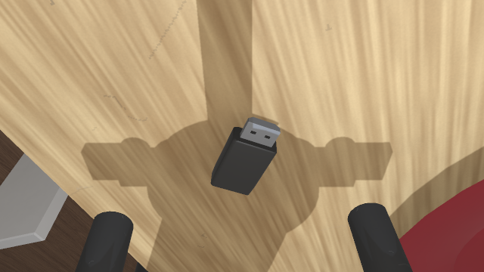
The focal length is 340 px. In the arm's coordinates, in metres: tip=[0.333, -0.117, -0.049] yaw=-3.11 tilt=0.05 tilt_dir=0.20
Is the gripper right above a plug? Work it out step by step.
Plug: at (246, 156)
Spot straight below the gripper: (242, 151)
Offset right in the picture ≈ 0.001 m
Offset up in the picture ≈ -0.003 m
Picture right, in the arm's axes = (cos(yaw), sin(yaw)) = (cos(-3.11), sin(-3.11)) = (-1.000, -0.032)
Picture up, in the arm's axes = (-sin(yaw), cos(yaw)) = (0.032, -1.000)
Move = offset right × picture right + offset up × picture up = 0.001 × (-1.000, -0.032) + (-0.003) × (0.032, -1.000) = (-0.001, 0.003) m
New position = tip + move = (0.333, -0.117) + (-0.001, 0.003) = (0.332, -0.114) m
Distance to move = √((-0.001)² + 0.003²) = 0.003 m
Lined up (within 0.02 m)? 0.003 < 0.02, so yes
